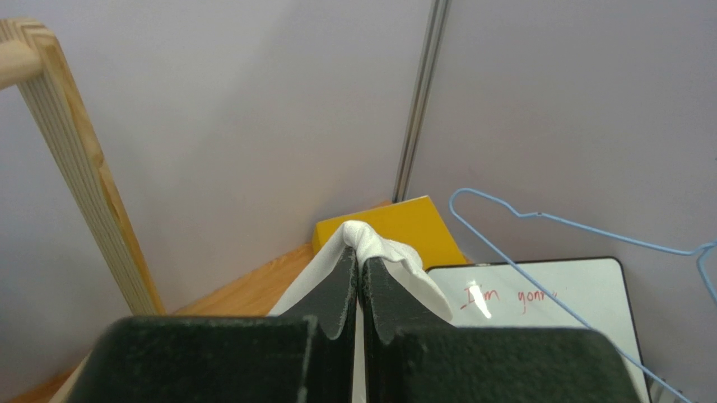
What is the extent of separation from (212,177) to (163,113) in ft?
0.479

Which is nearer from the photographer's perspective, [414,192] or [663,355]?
[663,355]

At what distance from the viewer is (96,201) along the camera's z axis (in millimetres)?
395

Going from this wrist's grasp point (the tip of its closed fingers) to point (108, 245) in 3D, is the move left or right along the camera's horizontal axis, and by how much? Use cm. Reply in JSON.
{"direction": "left", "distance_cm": 31.4}

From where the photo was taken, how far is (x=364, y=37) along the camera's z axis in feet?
2.327

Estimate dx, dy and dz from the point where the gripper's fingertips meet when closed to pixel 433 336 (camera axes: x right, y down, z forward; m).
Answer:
(0.007, -0.007, -0.116)

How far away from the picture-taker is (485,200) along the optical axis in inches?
35.61

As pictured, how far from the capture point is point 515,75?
0.730 metres

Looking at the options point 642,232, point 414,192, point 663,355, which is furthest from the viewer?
point 414,192

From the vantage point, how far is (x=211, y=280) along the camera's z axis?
77.6cm

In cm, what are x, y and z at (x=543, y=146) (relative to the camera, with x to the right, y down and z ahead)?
(37.0, -12.0, 74.6)

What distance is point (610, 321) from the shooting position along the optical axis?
68.3cm

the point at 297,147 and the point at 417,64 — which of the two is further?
the point at 417,64

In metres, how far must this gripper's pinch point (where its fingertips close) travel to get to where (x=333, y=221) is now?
0.734

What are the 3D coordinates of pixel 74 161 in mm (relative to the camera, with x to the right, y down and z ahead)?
(-290, -44, 361)

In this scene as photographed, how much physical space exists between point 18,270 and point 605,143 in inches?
37.75

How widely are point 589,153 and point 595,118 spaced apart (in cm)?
6.7

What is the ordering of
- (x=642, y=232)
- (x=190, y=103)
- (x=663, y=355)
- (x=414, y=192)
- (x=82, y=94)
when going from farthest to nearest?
(x=414, y=192)
(x=663, y=355)
(x=642, y=232)
(x=190, y=103)
(x=82, y=94)

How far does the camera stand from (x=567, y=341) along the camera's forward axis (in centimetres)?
3.3

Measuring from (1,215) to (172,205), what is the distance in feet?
0.686

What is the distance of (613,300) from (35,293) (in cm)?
98.6

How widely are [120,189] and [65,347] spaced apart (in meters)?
0.314

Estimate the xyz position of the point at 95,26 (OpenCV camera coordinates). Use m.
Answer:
(-0.313, -0.209, 0.420)

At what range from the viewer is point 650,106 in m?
0.586

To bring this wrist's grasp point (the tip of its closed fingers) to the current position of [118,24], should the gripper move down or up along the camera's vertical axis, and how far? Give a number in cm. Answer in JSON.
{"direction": "up", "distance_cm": 23.8}

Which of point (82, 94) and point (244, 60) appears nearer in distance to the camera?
point (82, 94)

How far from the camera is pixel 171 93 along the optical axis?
51.7cm
